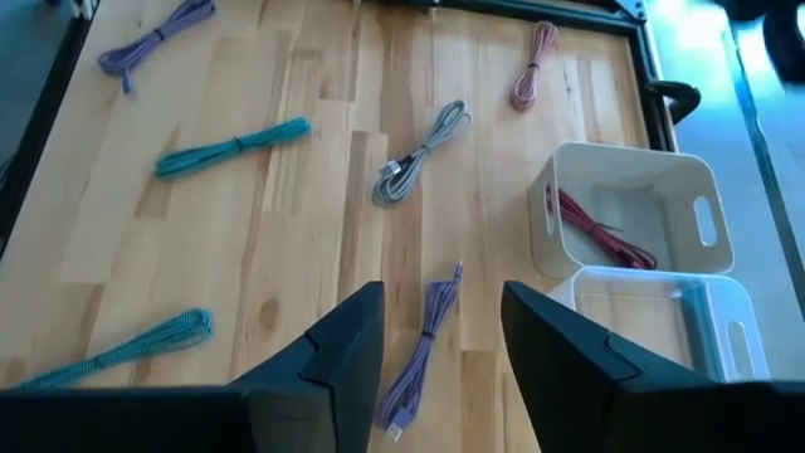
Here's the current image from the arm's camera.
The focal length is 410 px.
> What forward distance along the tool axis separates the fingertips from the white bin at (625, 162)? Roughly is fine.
37 centimetres or so.
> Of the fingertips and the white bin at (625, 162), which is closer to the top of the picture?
The white bin at (625, 162) is nearer the top of the picture than the fingertips.
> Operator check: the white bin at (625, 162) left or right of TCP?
Hmm, right.
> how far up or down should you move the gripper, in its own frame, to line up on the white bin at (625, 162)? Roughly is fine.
The gripper should go 4 centimetres down.
